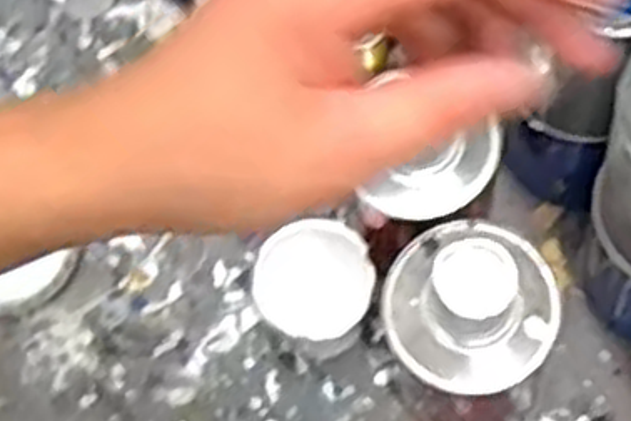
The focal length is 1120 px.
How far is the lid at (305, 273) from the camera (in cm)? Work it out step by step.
Edges: (250, 280), (376, 280)
Physical size ≈ 8.0 cm
Size in pixels = 376 − 250 = 126 px
Depth = focal length × physical size / size in pixels = 1120 × 8.0 / 126 = 71.1 cm
